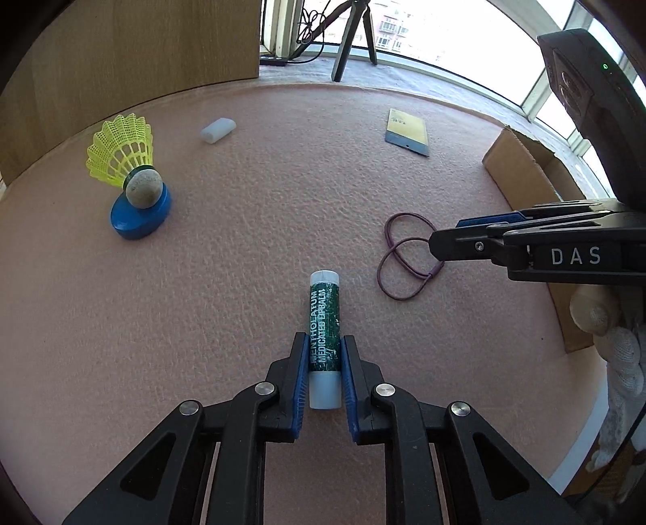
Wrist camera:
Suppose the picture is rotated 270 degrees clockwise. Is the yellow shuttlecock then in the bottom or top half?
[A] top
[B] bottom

B

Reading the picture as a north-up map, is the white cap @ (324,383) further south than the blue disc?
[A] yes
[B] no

A

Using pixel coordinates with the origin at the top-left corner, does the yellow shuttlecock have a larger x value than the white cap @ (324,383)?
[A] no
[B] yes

A

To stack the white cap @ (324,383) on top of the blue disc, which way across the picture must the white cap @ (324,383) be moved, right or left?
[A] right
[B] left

B

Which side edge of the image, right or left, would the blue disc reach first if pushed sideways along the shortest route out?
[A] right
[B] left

B

